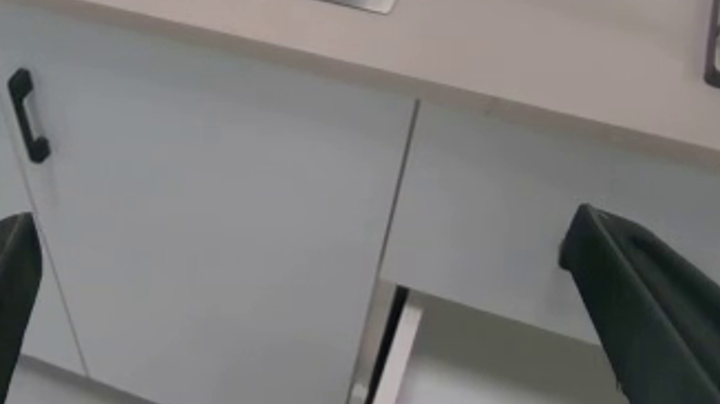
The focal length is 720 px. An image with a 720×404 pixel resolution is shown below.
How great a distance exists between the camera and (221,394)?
88.4cm

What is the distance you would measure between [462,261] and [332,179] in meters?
0.129

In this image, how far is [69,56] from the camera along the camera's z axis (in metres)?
0.565

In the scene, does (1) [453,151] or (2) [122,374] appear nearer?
(1) [453,151]

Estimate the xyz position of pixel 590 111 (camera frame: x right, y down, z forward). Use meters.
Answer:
(0.151, -0.059, 0.515)

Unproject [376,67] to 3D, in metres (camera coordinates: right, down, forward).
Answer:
(0.008, -0.092, 0.511)

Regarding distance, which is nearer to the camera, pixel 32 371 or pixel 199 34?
pixel 199 34

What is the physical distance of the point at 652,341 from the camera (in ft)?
0.359

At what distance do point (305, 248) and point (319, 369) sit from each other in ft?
0.625

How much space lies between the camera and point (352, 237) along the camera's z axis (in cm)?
62.3

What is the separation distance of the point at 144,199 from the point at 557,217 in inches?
14.35

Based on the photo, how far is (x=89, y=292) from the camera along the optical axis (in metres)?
0.798

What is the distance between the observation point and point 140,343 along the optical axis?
33.47 inches

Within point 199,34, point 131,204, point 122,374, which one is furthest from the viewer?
point 122,374

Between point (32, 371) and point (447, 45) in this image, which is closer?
point (447, 45)

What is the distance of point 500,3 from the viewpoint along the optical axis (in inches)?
23.82

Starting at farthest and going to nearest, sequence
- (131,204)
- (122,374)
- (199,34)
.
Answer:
(122,374)
(131,204)
(199,34)

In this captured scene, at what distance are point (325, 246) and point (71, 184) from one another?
26.0 cm

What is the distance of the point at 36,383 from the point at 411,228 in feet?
2.611

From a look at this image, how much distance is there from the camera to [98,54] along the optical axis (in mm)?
554

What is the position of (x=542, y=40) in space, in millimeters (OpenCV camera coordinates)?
(132, -119, 573)

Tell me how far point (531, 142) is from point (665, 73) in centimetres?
13.5

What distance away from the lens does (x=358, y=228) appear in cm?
61.2
